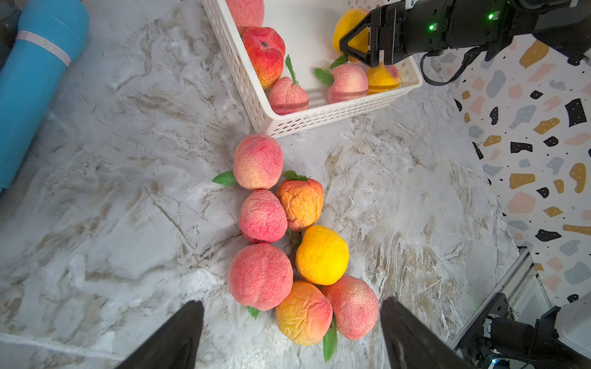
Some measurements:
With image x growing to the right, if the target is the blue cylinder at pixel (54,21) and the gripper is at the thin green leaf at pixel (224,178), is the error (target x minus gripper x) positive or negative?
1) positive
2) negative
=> 2
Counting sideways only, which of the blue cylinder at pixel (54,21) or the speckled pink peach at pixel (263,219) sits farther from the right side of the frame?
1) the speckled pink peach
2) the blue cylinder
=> 2
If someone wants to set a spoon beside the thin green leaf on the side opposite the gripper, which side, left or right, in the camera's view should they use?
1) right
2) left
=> 2
